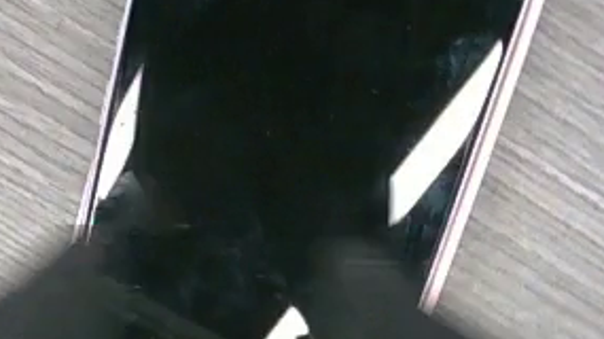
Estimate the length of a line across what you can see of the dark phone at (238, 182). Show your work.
True span: about 7.8 cm
Opposite edges: (101, 146), (455, 241)
Apparent span = sqrt((455 - 101)^2 + (241 - 146)^2) = 367 px
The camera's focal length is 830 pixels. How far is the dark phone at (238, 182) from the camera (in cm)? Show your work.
Distance = focal length * true span / apparent span = 830 * 7.8 / 367 = 17.6 cm
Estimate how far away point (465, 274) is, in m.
0.193
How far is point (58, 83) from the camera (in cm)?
19.3
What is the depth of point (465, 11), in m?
0.161
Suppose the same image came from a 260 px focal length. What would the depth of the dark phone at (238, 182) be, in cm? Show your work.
Distance = focal length * true span / apparent span = 260 * 7.8 / 367 = 5.5 cm
